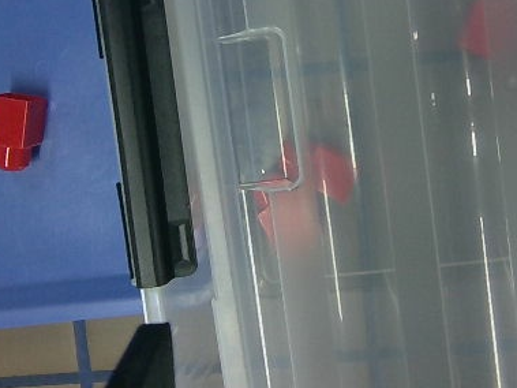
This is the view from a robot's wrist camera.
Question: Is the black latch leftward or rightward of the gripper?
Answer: left

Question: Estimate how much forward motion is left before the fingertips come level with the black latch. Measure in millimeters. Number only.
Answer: 169

